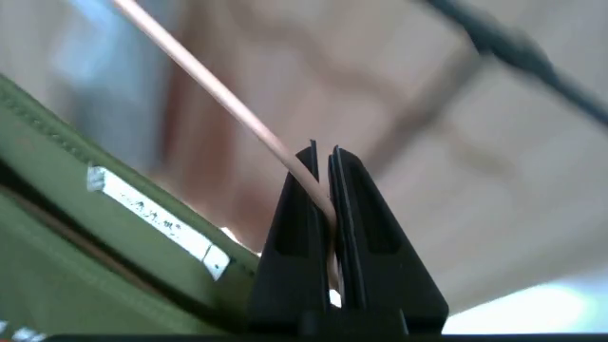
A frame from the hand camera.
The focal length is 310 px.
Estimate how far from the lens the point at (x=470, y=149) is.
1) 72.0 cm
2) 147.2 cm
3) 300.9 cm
1)

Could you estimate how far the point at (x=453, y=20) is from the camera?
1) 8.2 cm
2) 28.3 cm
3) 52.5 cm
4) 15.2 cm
3)

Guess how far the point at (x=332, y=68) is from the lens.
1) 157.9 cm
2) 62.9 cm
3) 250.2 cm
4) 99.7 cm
2)

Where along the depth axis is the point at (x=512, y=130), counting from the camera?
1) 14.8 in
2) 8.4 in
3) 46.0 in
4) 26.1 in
4)

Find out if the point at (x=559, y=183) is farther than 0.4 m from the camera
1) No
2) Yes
2)

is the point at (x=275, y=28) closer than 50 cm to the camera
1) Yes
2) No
2)

